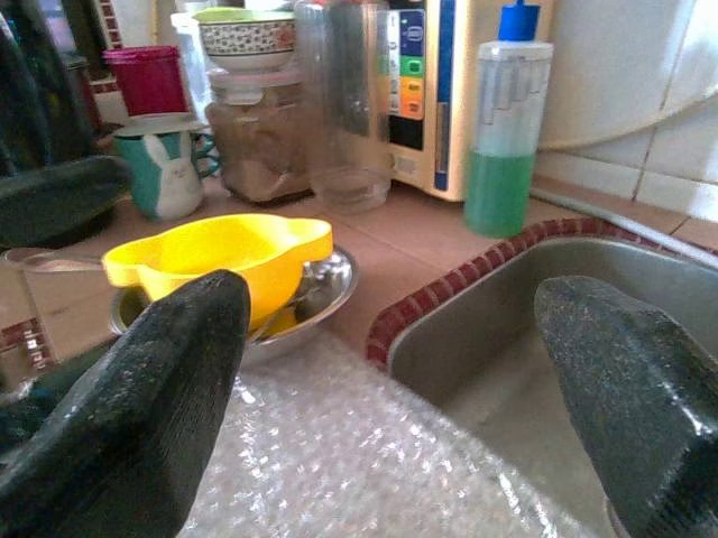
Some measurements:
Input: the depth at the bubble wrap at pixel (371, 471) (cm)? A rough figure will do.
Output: 20 centimetres.
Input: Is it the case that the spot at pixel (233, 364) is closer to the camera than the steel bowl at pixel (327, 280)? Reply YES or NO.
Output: YES.
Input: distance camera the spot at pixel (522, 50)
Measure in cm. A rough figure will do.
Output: 35 centimetres.
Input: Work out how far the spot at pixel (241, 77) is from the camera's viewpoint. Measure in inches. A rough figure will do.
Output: 18 inches.
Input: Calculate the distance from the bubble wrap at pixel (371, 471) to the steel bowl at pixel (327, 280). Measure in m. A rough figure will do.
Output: 0.13 metres.
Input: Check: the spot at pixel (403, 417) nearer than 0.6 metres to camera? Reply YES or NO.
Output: YES.
